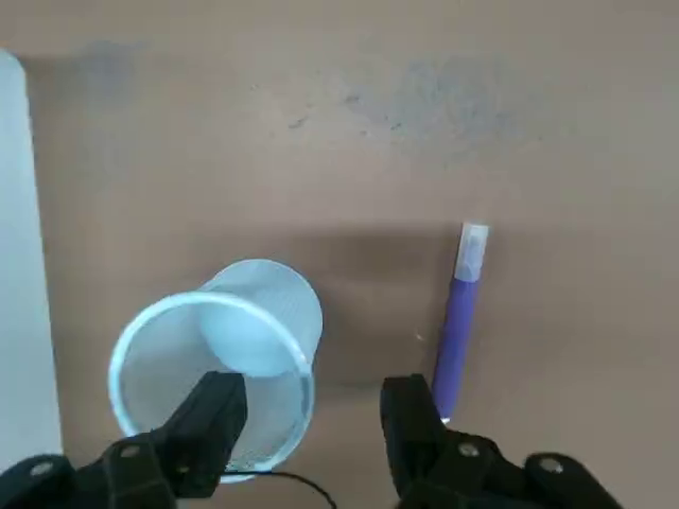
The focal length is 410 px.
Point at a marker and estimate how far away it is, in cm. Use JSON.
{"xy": [458, 319], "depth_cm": 26.1}
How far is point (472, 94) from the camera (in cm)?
24.2
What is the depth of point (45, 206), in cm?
26.1
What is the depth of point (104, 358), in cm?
27.9
